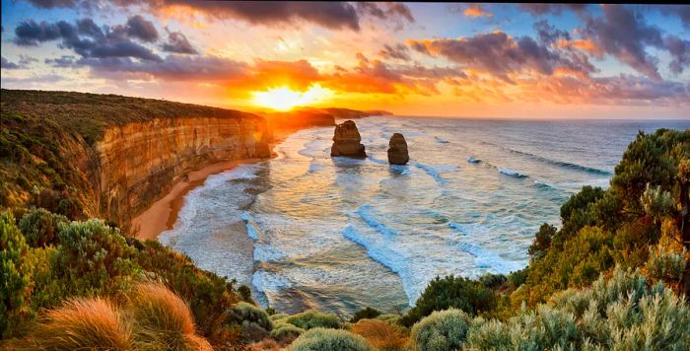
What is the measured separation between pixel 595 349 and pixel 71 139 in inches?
793

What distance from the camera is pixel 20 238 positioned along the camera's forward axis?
5.31m

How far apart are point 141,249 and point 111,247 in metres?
2.05

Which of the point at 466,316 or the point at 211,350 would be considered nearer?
the point at 211,350

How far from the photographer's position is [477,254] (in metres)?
18.5

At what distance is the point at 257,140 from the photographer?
60.2 m

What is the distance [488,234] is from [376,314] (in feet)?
41.4

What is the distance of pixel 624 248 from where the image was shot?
5184mm

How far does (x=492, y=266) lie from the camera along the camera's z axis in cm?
1697

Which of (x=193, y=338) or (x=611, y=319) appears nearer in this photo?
(x=611, y=319)

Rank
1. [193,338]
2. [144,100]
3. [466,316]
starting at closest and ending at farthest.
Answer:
1. [193,338]
2. [466,316]
3. [144,100]

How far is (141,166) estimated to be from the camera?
29.0 metres

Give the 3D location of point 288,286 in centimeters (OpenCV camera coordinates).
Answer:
(-223, 437, 1552)

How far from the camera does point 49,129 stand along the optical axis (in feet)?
52.1

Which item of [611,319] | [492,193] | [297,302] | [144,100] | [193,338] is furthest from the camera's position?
[144,100]

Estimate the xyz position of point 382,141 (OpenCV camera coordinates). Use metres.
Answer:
(7.66, -6.86, 79.50)

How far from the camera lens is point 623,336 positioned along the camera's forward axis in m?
3.09

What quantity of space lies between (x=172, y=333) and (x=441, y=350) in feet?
11.4

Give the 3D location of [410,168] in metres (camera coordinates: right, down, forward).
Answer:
(7.82, -0.88, 47.00)

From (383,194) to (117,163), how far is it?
1935cm

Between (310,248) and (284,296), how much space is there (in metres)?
5.12

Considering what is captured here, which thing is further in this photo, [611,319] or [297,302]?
[297,302]

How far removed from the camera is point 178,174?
3747 centimetres
